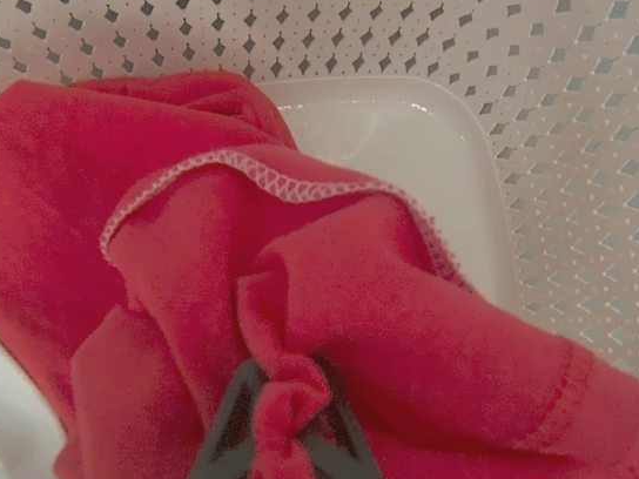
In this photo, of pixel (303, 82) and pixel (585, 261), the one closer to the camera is pixel (585, 261).
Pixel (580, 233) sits eighteen centimetres from the camera.
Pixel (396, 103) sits twenty-three centimetres from the camera.
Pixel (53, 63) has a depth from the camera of nineteen centimetres.
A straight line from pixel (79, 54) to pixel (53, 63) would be one centimetre long.
